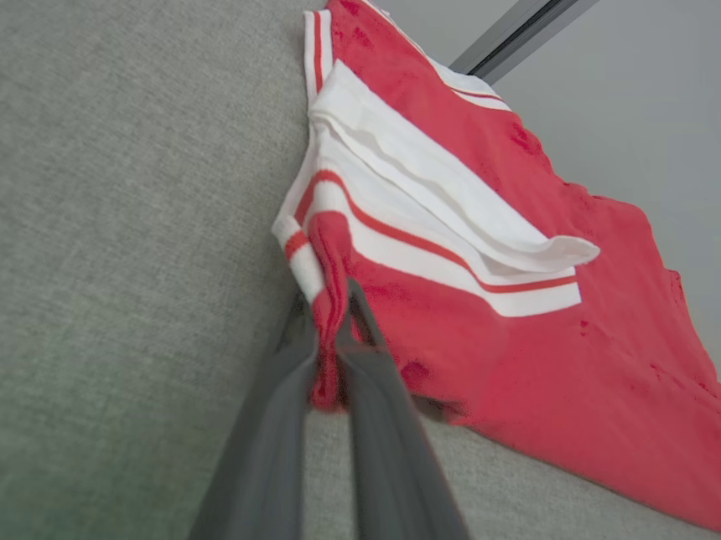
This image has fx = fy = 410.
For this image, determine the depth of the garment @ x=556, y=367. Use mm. 187 mm
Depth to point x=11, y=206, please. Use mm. 88 mm
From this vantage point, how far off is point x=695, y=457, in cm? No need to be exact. 23 cm
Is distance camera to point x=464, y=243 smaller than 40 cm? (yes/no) yes
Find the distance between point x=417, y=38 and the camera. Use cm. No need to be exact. 55 cm
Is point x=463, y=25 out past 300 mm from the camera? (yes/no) yes
